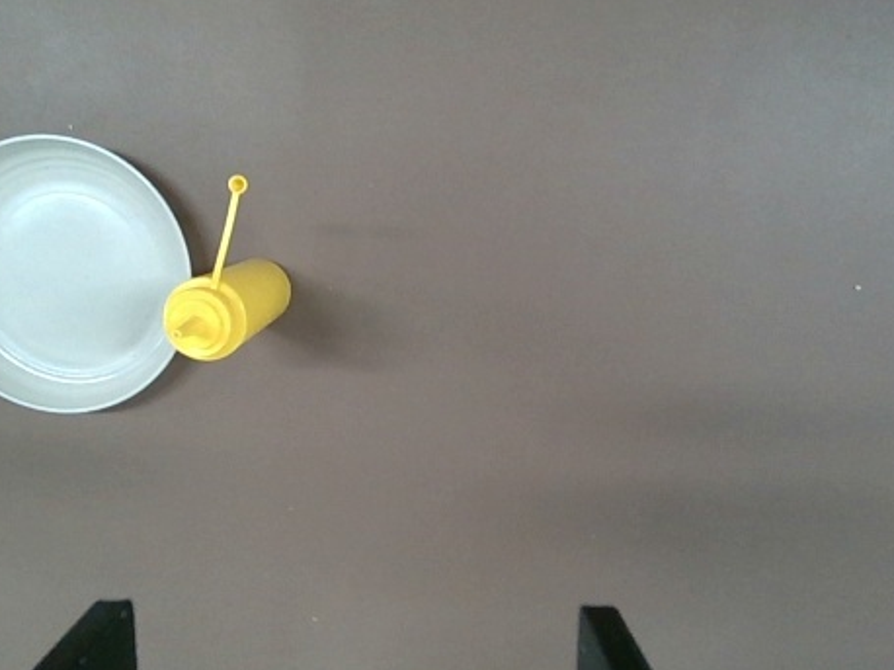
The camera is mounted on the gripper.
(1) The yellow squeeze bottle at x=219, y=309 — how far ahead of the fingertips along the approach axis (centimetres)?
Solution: ~25.2cm.
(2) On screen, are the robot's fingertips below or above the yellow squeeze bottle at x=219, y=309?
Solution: Below.
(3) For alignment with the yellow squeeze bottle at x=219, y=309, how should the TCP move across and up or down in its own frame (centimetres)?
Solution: 9.1cm to the left, 5.1cm up.
